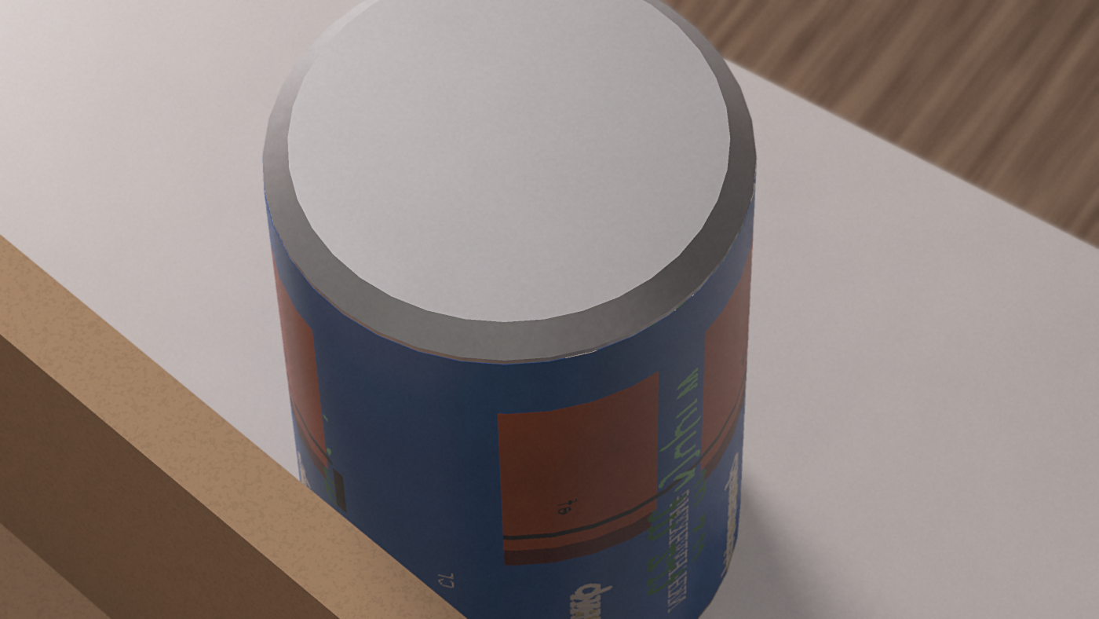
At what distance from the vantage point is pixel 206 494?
613mm

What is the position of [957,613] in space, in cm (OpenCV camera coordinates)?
(6.9, 5.1, 68.5)

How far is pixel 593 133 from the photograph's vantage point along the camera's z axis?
23.86 inches

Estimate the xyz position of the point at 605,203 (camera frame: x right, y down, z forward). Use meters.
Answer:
(0.008, -0.016, 0.599)

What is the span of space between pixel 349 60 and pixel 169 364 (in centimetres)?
11.8

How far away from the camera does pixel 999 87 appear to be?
1516mm

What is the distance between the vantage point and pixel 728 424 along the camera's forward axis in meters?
0.643

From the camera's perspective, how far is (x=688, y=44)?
24.21 inches

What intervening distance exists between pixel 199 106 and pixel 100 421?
0.449ft

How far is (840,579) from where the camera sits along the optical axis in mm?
689

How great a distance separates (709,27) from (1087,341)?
2.711 ft

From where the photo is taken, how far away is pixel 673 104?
0.609 meters

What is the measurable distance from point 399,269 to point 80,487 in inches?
3.35

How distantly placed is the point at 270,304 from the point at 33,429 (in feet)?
0.275

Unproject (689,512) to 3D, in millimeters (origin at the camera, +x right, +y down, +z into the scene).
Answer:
(22, 32, 647)

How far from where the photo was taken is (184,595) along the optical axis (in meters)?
0.647

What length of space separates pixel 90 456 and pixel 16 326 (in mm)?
24

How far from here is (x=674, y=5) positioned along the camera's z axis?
1540 mm
